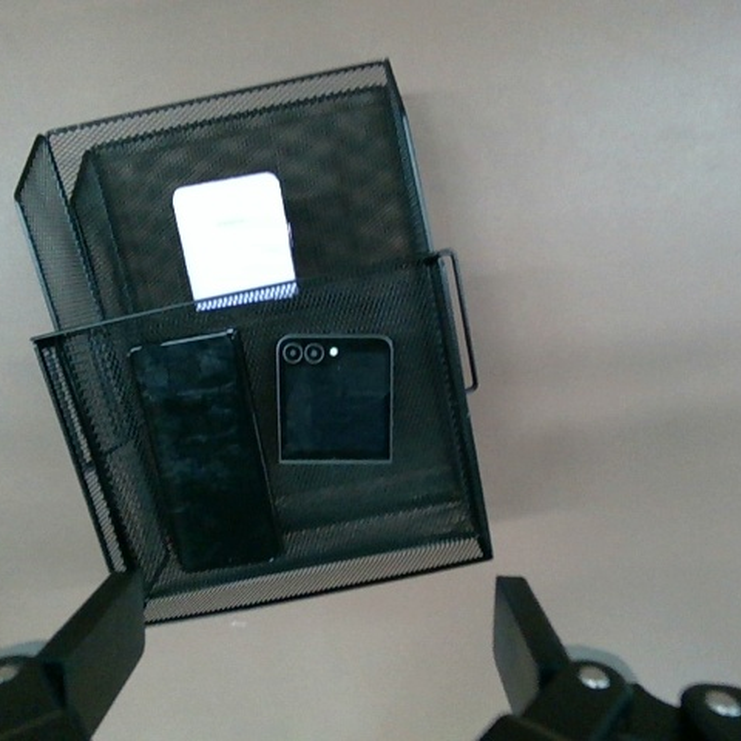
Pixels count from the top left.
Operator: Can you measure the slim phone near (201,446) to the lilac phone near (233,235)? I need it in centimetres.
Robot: 14.3 cm
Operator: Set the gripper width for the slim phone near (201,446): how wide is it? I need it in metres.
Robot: 0.068 m
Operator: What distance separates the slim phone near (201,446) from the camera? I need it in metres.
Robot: 0.380 m
